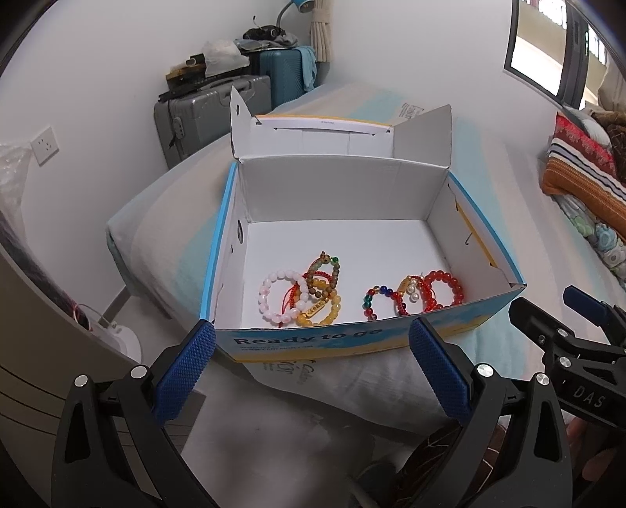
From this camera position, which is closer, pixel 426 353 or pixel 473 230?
pixel 426 353

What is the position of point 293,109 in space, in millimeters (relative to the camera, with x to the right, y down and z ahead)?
(-65, -516, 737)

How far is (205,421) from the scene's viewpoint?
1.938 feet

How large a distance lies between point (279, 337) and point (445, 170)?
356 mm

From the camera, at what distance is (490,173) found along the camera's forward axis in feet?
2.138

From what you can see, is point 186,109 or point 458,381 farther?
point 186,109

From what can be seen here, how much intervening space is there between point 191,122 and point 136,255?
0.507m

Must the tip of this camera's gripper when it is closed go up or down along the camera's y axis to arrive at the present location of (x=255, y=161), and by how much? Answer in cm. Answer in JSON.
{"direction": "up", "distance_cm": 16.3}

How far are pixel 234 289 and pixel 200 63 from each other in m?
0.914

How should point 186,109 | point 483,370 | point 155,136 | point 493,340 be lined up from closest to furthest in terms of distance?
point 483,370 < point 493,340 < point 186,109 < point 155,136

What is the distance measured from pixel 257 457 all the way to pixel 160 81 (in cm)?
137.2

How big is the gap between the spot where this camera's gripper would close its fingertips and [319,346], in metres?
0.090

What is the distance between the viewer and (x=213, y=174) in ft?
1.591

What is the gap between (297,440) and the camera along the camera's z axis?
1.910 feet

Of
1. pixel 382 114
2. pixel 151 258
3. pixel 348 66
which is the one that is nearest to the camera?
pixel 151 258

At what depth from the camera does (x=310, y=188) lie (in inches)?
13.94

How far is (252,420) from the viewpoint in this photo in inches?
24.20

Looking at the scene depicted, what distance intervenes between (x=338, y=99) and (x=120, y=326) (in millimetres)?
1359

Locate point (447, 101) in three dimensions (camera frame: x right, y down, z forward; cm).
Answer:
(73.2, -83.7, 94.8)

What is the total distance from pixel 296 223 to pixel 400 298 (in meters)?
0.203

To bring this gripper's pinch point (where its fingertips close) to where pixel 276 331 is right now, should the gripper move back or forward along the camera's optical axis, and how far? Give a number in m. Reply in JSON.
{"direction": "forward", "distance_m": 0.036}

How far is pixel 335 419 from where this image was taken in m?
0.629

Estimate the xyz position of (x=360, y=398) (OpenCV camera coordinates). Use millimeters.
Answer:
(60, 176, 256)

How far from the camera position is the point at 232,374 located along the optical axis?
0.707 metres

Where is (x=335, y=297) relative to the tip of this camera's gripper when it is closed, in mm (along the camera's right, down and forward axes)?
(30, 19, 175)

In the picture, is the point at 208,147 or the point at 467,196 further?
the point at 208,147

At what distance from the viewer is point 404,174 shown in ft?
1.131
